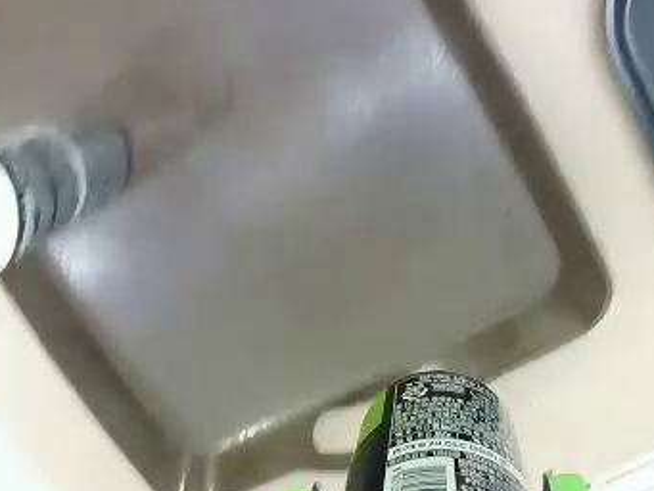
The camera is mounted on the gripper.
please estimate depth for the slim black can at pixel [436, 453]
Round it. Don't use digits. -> five inches
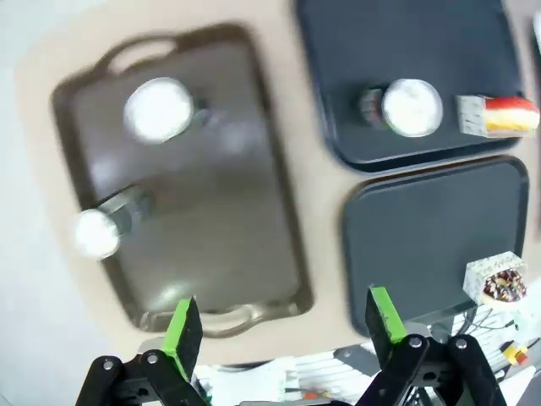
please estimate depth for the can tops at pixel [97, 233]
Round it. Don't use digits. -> ten inches
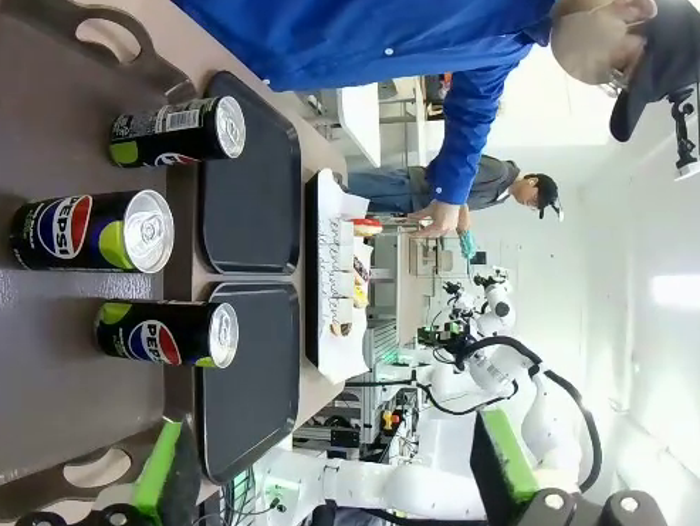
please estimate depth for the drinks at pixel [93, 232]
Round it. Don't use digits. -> eleven inches
